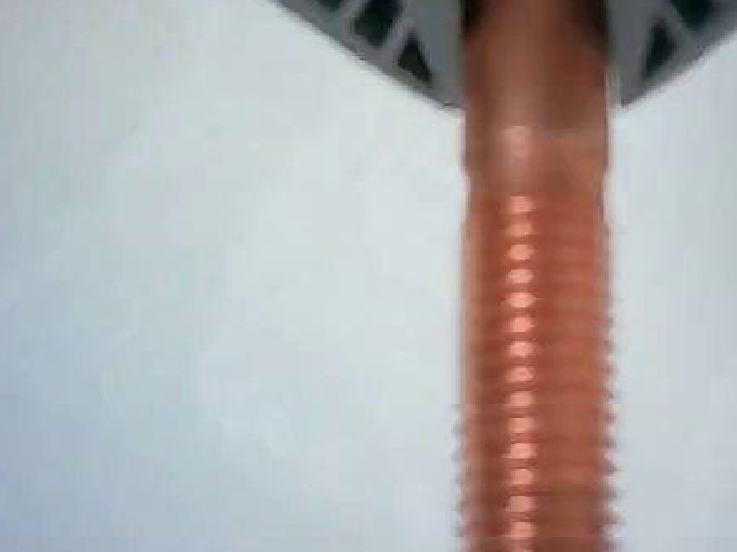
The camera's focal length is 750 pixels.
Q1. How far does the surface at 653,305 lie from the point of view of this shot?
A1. ~198 mm

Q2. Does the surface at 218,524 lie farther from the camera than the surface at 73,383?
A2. Yes

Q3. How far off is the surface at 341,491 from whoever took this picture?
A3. ~221 mm

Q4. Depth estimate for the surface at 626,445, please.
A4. ~223 mm

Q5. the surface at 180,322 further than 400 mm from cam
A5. No

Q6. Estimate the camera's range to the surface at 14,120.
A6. ~155 mm

